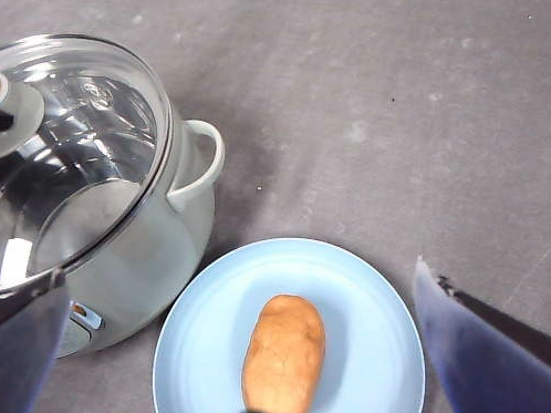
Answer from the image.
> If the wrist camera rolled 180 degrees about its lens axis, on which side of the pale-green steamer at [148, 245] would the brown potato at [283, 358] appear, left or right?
Left
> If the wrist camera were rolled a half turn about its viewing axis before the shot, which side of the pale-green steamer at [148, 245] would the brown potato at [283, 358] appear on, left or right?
Left
